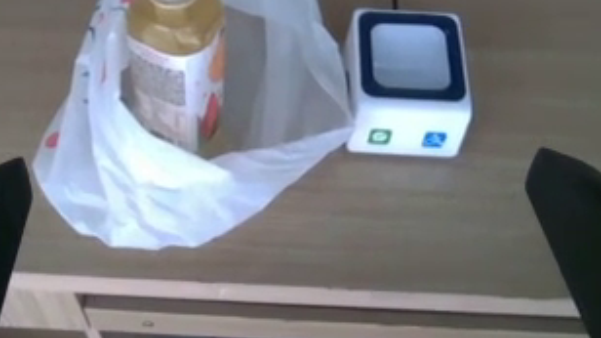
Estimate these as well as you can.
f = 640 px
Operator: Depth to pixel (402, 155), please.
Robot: 54.4 centimeters
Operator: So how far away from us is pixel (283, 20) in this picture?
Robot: 57.5 centimeters
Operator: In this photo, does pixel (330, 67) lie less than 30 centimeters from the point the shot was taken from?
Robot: No
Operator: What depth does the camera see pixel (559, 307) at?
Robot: 48.4 centimeters
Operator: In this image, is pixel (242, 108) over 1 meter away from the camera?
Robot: No
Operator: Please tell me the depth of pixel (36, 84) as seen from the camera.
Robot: 54.7 centimeters
